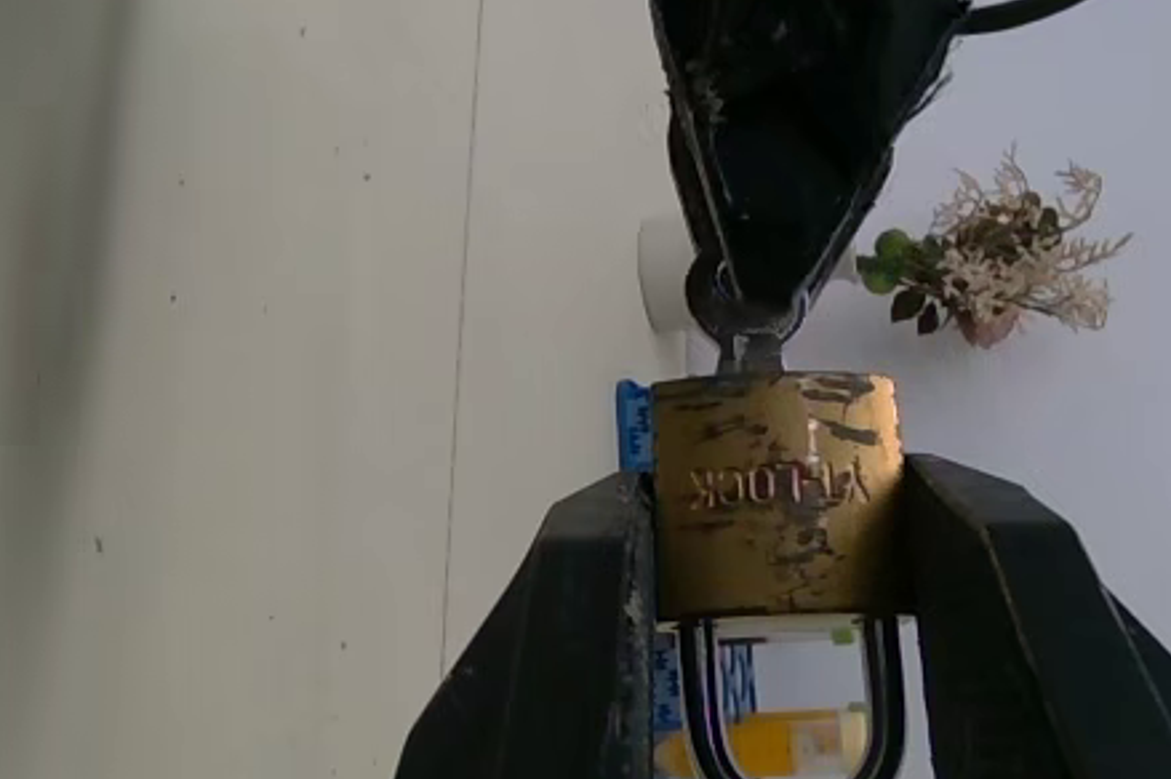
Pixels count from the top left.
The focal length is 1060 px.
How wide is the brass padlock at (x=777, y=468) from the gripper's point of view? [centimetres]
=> ~2.2 centimetres
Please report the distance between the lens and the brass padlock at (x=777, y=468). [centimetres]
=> ~9.7 centimetres
